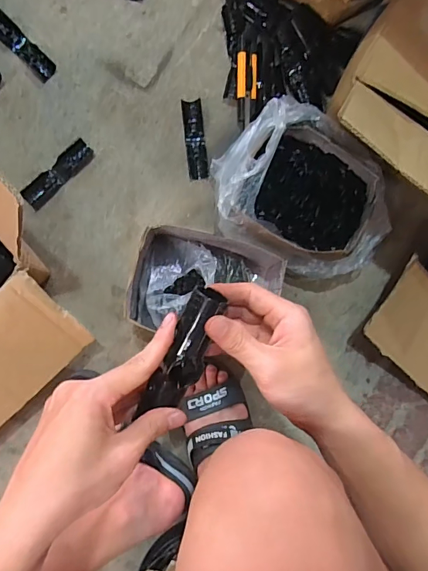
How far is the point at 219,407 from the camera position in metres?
0.62

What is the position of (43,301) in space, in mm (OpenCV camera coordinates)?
(-222, 21, 555)

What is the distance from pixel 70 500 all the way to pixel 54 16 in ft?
2.41

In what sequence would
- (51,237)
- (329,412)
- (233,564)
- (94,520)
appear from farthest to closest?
(51,237), (94,520), (329,412), (233,564)

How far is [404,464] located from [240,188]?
0.39 meters

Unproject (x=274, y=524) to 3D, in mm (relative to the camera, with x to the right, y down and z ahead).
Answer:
(32, 126, 224)

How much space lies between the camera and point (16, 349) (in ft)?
1.87

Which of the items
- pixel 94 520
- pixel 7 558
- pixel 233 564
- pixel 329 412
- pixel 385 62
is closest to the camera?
pixel 233 564

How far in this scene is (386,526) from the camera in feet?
1.11

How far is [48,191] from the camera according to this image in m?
0.67

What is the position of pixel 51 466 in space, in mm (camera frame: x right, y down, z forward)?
(-108, 120, 283)

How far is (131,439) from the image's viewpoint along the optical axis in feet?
1.04

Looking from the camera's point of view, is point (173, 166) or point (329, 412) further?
point (173, 166)

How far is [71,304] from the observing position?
66.8cm

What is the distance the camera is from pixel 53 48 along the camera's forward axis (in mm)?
692

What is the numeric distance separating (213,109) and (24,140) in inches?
12.07

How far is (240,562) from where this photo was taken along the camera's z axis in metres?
0.22

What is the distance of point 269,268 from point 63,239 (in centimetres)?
33.0

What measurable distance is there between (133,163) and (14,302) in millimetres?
294

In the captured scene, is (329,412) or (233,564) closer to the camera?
(233,564)

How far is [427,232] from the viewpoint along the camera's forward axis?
707 millimetres

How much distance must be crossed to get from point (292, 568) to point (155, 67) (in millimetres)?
717
